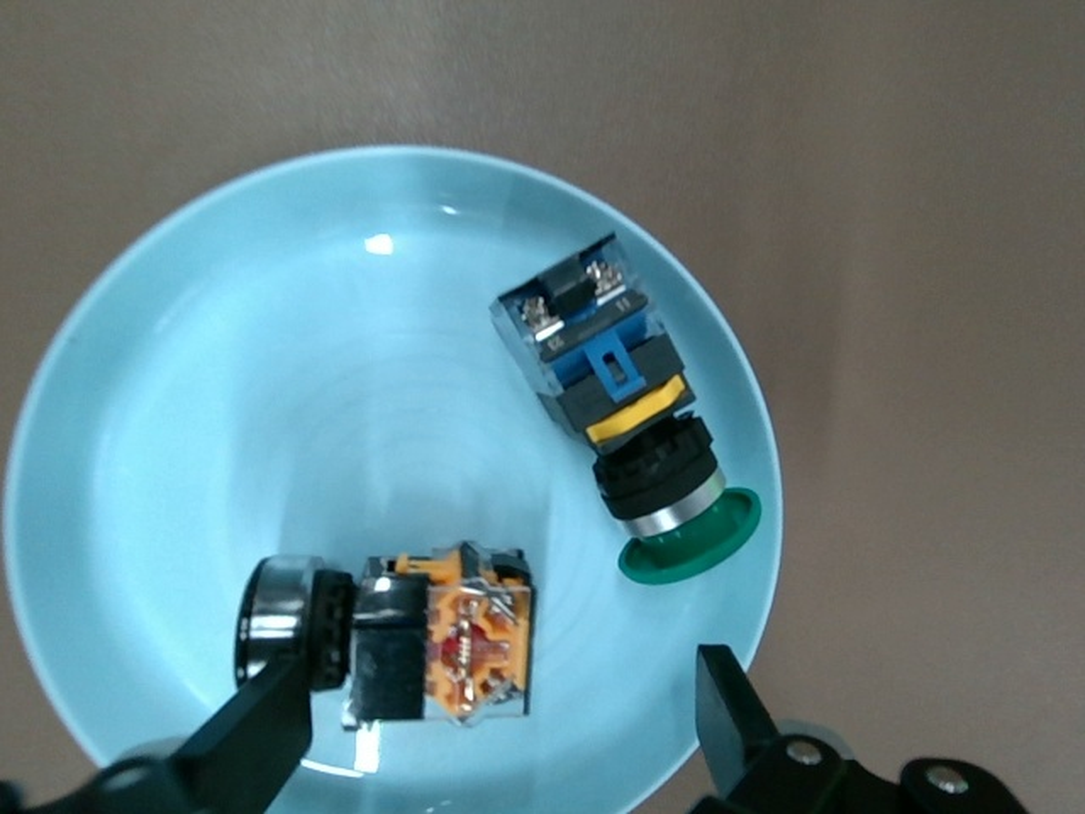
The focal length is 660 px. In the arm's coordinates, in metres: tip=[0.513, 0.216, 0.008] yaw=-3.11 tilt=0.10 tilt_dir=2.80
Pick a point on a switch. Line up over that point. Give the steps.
Switch: pixel (451, 636)
Spot straight below the gripper: (506, 662)
Offset right in the picture ≈ -0.013 m
Offset up in the picture ≈ 0.010 m
Picture right, in the arm's axes = (cos(yaw), sin(yaw)) = (cos(-3.11), sin(-3.11)) = (-1.000, -0.032)
Picture up, in the arm's axes = (-sin(yaw), cos(yaw)) = (0.032, -1.000)
Move = offset right · picture right + offset up · picture up = -0.013 · (-1.000, -0.032) + 0.010 · (0.032, -1.000) = (0.013, -0.010) m
New position = tip + move = (0.513, 0.216) + (0.013, -0.010) = (0.526, 0.206) m
Distance to move = √(0.013² + (-0.010)²) = 0.016 m
Lined up to begin with (within 0.02 m)? 0.016 < 0.02, so yes
